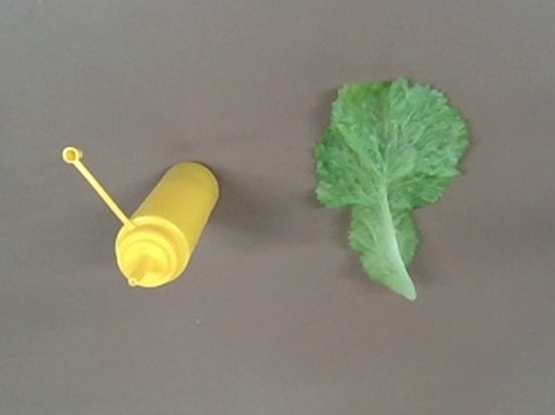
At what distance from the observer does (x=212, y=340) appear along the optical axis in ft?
1.99

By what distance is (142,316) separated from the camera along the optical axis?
60.4 cm

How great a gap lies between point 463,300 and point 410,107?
0.581 ft

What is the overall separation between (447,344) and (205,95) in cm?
29.9

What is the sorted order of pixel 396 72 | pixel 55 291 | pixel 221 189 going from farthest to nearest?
pixel 55 291 > pixel 221 189 > pixel 396 72

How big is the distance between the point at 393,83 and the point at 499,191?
0.416ft

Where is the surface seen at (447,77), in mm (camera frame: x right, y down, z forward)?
(131, -100, 521)

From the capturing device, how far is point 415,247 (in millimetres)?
555

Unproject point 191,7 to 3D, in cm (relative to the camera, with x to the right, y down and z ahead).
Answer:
(-6.5, -15.1, 51.7)

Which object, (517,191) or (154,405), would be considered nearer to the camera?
(517,191)

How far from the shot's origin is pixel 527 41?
508 mm

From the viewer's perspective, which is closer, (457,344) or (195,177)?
(195,177)

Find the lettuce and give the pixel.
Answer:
(387, 168)

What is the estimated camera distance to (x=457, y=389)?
0.61 meters

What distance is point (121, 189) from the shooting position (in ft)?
1.86

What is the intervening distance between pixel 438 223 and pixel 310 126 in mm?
133

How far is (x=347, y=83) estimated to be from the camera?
52.8 cm

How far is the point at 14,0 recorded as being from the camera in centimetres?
52.5
